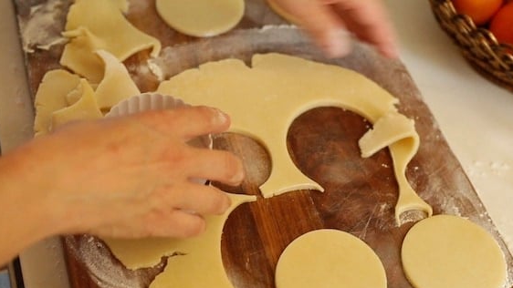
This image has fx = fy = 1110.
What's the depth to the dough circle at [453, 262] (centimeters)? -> 88.7 cm or so.
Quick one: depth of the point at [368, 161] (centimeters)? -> The camera is 95.7 cm from the point at [368, 161].
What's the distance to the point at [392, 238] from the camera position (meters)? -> 0.905 m from the camera.
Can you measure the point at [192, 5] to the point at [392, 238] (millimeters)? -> They're about 313 mm apart.
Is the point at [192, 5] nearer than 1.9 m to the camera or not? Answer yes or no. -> Yes.
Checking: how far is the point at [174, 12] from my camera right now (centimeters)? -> Roughly 104.9 cm.
